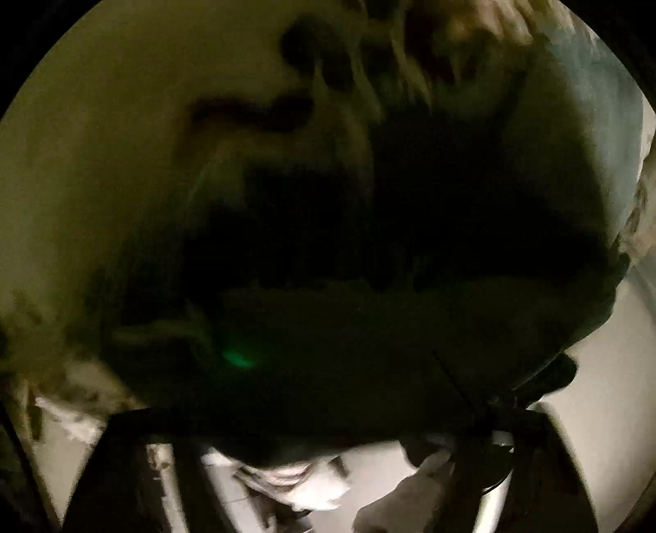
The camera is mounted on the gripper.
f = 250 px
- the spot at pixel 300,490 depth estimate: 43 in.
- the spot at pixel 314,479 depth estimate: 45 in.
